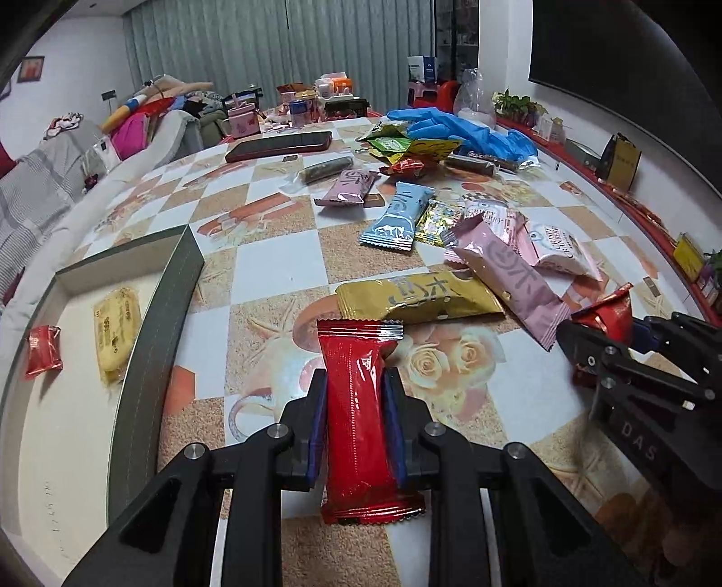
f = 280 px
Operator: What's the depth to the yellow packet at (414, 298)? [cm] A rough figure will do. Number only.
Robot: 14
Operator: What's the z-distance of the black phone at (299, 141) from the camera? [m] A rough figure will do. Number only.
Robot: 0.35
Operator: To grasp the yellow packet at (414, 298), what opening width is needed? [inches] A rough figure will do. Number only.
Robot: 1
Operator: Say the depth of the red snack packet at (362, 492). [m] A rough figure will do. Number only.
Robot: 0.08
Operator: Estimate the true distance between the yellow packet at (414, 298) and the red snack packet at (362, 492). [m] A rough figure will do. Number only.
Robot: 0.09
